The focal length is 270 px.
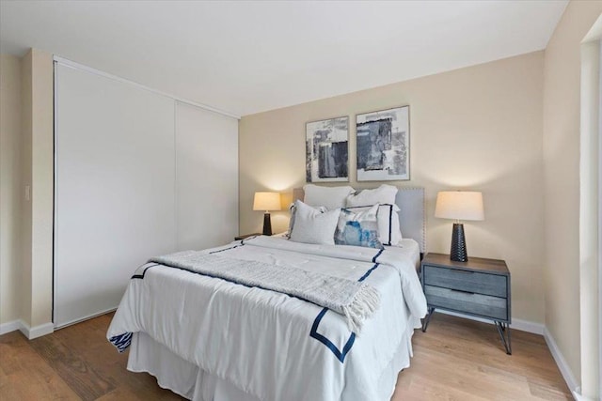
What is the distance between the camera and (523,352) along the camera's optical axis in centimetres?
202

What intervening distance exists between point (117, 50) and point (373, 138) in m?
2.53

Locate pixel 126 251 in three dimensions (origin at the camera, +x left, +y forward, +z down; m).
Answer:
(1.86, 2.89, 0.54)

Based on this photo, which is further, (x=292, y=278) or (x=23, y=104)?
(x=23, y=104)

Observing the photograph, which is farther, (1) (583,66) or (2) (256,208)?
(2) (256,208)

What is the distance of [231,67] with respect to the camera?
8.49ft

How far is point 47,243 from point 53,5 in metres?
1.84

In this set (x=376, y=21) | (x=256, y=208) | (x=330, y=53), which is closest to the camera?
(x=376, y=21)

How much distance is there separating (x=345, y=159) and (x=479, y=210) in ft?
4.86

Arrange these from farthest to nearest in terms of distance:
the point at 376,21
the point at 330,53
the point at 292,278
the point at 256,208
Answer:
the point at 256,208
the point at 330,53
the point at 376,21
the point at 292,278

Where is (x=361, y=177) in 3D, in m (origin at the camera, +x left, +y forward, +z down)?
(-0.69, 3.09, -0.26)

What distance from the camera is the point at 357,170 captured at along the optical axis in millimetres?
3113

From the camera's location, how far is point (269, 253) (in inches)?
86.4

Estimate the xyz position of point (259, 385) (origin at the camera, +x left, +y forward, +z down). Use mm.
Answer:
(180, 1167, 798)

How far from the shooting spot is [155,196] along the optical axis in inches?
124

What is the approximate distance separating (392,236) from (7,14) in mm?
3267

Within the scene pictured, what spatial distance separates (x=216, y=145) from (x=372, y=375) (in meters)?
3.49

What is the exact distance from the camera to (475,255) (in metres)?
2.52

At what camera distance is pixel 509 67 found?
2371mm

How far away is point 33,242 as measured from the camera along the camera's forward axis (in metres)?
2.28

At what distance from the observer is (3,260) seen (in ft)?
7.75

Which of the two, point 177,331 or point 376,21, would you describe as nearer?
point 177,331

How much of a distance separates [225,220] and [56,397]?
2.59 meters
